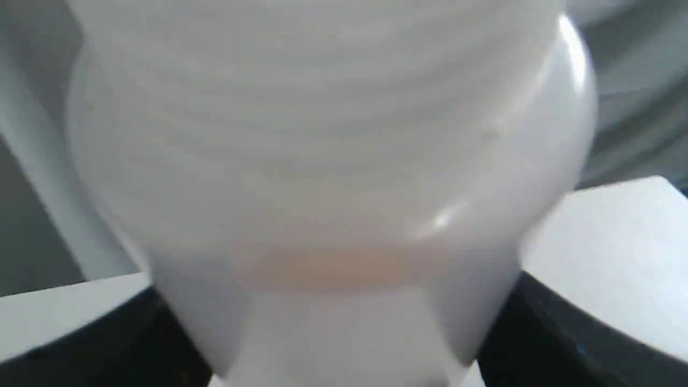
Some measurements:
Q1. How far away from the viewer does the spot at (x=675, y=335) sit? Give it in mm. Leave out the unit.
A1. 445

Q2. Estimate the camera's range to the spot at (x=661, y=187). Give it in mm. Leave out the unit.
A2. 598

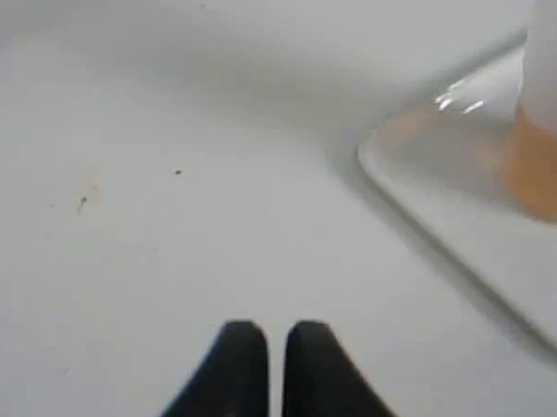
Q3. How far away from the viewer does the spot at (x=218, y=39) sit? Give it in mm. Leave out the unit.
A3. 555

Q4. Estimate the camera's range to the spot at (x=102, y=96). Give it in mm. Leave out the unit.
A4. 520

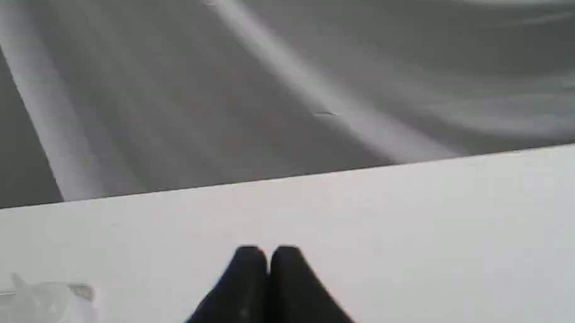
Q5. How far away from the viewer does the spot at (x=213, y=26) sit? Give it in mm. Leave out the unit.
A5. 1257

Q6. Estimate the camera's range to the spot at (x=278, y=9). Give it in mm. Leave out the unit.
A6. 1253

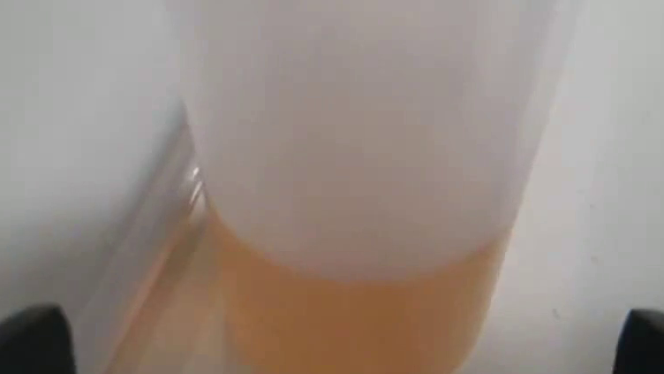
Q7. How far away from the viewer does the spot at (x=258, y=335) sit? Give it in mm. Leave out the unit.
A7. 184

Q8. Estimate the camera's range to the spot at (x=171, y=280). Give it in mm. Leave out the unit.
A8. 217

